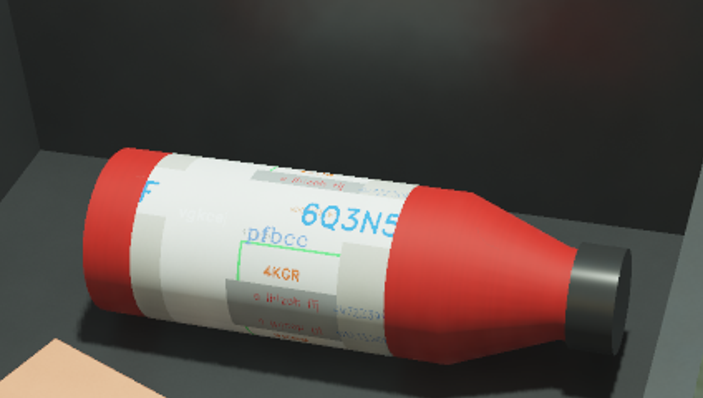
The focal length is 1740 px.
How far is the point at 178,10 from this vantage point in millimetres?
553

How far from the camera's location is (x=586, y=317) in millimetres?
474

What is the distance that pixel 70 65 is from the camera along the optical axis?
1.905ft

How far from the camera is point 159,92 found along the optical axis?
1.889ft

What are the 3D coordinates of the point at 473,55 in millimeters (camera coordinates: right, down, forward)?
(37, -44, 528)

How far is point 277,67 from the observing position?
1.818ft

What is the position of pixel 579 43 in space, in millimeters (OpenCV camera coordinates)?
(67, -46, 514)

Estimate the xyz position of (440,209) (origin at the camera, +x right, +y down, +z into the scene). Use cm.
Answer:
(2.5, 0.3, 48.4)

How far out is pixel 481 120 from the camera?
21.34 inches

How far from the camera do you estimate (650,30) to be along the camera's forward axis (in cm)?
50.4

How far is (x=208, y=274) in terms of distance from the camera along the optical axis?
0.495 m

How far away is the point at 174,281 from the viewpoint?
0.499 meters
